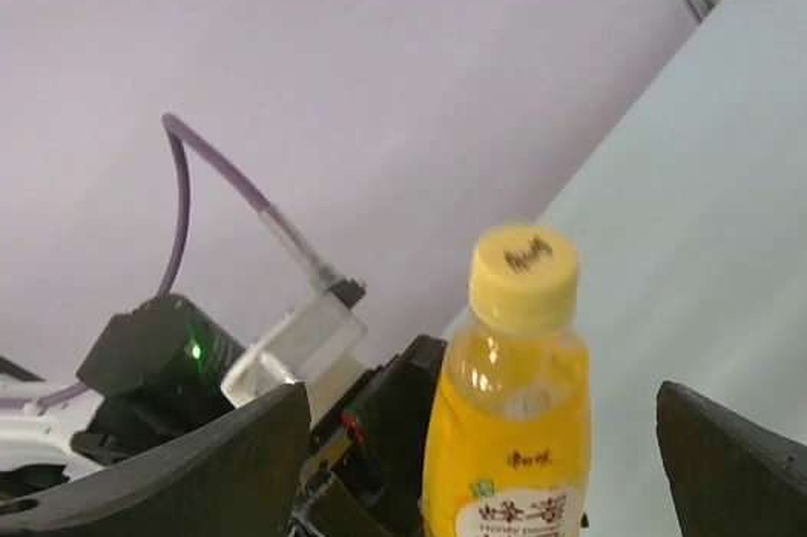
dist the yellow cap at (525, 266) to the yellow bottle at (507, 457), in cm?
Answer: Somewhere around 6.9 cm.
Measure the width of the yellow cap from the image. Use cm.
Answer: Around 2.9 cm, I'd say.
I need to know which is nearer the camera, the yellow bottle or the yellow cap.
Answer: The yellow cap.
